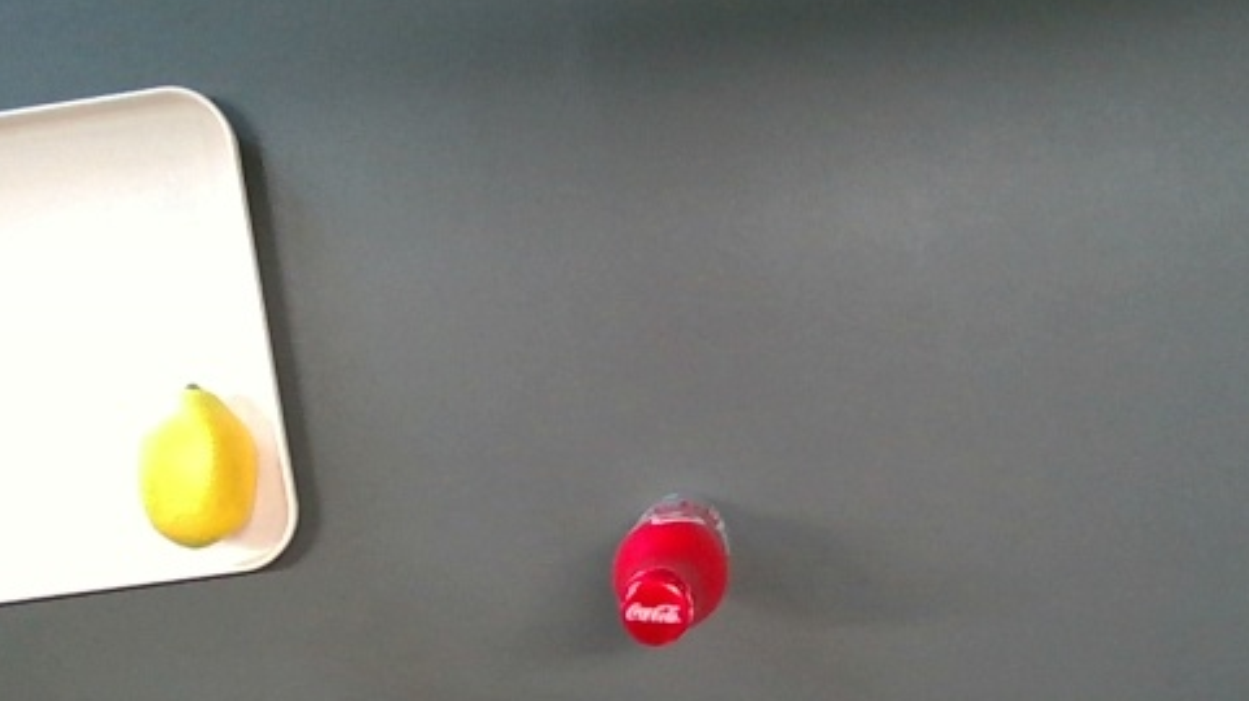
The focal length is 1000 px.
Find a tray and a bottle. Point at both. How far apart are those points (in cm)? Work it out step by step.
Tray: pixel (61, 250), depth ≈ 55.0 cm
Bottle: pixel (673, 554), depth ≈ 42.5 cm
Offset across the image ≈ 37.9 cm
Depth offset = 55.0 - 42.5 = 12.5 cm
Distance = sqrt(offset across the image^2 + depth offset^2) = sqrt(37.9^2 + 12.5^2) = 39.9 cm
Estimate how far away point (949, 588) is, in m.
0.56
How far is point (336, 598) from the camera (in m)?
0.56
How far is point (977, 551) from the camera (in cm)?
55.3
